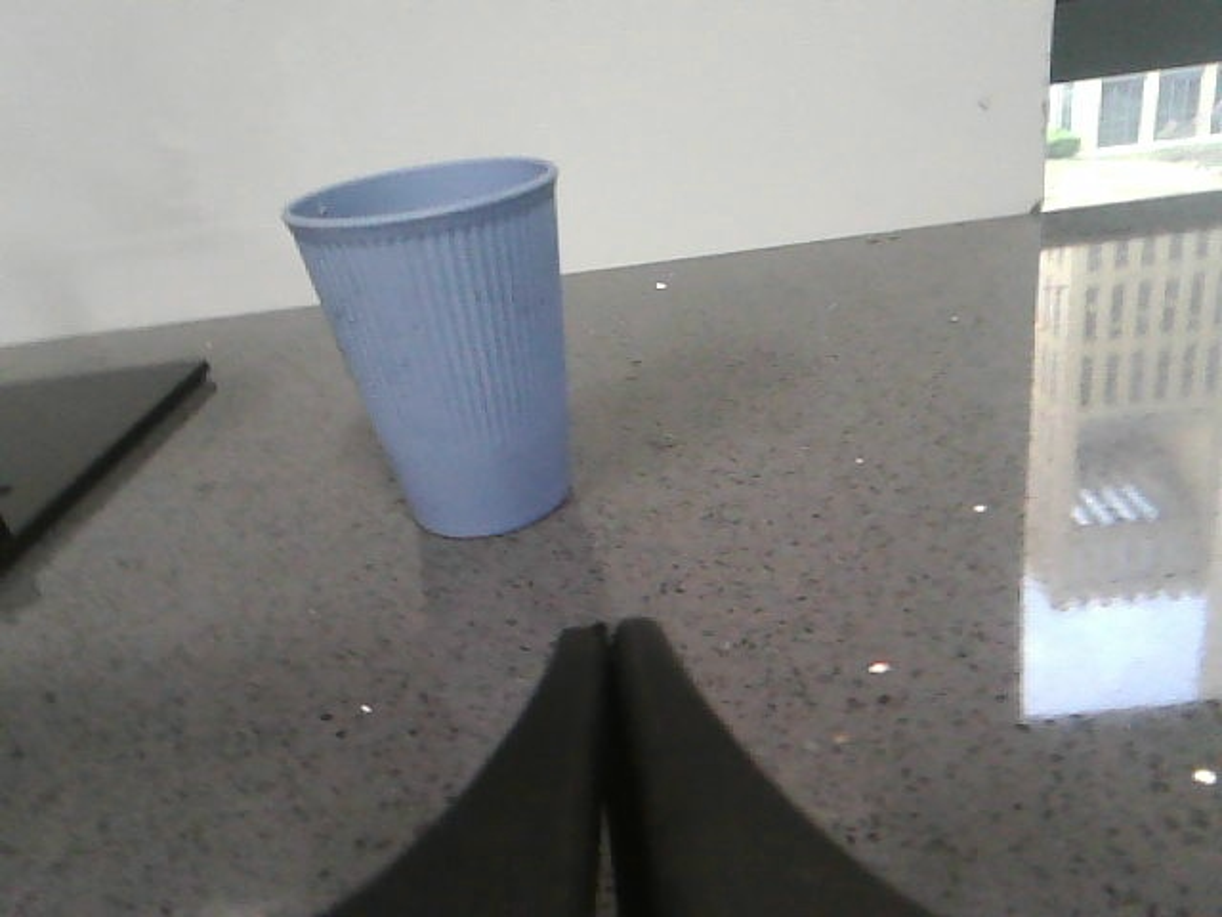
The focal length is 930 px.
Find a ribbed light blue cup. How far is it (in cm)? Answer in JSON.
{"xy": [430, 258], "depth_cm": 25.2}
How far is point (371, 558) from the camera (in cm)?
30.2
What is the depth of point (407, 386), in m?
0.274
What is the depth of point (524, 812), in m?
0.074
